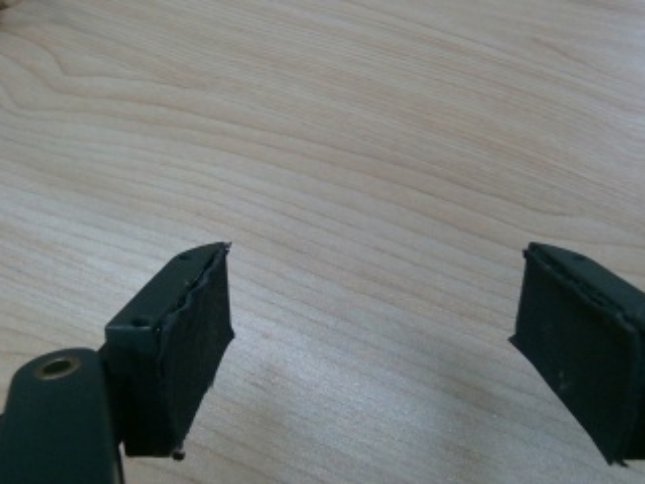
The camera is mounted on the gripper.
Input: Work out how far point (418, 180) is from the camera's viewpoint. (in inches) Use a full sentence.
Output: In this image, the depth of point (418, 180) is roughly 6.4 inches.
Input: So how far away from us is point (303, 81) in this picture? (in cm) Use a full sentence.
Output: The camera is separated from point (303, 81) by 19.3 centimetres.
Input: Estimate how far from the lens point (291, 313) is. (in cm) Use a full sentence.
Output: Point (291, 313) is at a depth of 13.7 centimetres.
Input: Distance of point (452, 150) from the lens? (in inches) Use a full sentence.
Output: The range from the camera to point (452, 150) is 6.6 inches.
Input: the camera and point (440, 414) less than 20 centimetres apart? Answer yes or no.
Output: Yes
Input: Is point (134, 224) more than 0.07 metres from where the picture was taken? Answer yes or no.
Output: Yes
